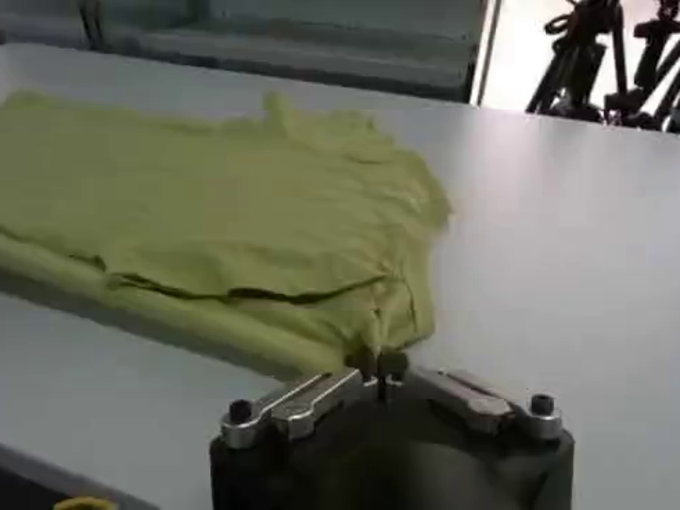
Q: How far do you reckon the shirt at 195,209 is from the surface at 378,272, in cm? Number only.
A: 16.0
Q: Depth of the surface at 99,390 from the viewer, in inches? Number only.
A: 8.9
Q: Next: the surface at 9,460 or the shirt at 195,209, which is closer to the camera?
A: surface at 9,460
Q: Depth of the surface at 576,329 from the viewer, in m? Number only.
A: 0.263
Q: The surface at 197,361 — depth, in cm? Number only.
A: 24.1
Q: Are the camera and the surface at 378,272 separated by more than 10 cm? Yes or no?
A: yes
